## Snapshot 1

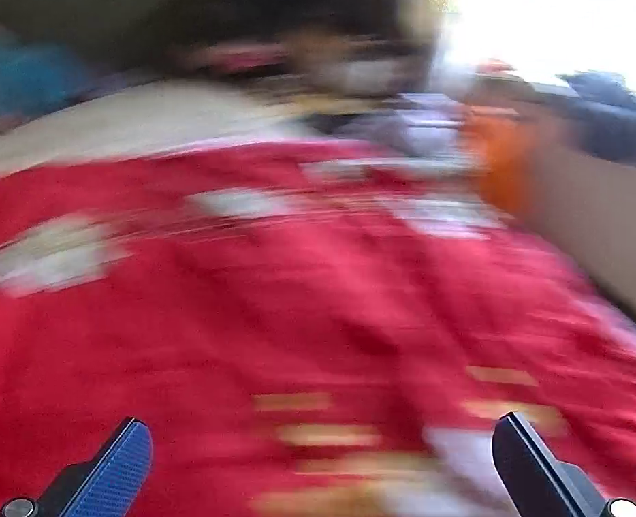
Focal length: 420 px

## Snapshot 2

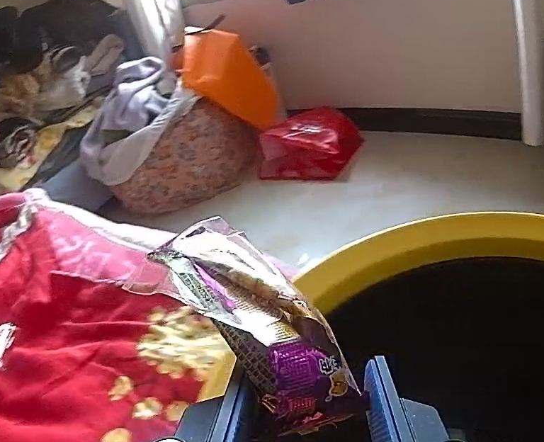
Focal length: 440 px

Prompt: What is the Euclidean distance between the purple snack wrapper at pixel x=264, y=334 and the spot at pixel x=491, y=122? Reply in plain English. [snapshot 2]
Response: ~142.1 centimeters

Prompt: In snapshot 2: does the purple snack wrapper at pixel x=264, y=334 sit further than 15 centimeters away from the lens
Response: no

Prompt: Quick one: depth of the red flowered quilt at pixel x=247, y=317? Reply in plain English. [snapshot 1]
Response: Depth: 31.7 centimeters.

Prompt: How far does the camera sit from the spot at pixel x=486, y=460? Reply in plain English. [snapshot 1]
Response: 21.8 centimeters, roughly.

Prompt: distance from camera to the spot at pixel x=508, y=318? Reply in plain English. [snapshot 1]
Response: It's about 36.5 centimeters away.

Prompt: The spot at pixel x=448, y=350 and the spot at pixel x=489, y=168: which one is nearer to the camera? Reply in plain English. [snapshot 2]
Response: The closer one is the spot at pixel x=448, y=350.

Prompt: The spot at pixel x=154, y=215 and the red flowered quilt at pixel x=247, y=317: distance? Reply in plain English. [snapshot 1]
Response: I get 21.2 centimeters.

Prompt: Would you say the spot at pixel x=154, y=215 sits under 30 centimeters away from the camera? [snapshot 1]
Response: no

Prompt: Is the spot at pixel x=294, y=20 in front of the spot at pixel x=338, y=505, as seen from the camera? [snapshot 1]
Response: no

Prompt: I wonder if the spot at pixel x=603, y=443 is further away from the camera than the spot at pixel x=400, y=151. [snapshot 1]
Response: no

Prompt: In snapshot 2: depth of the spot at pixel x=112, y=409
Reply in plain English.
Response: 23.9 centimeters or so.

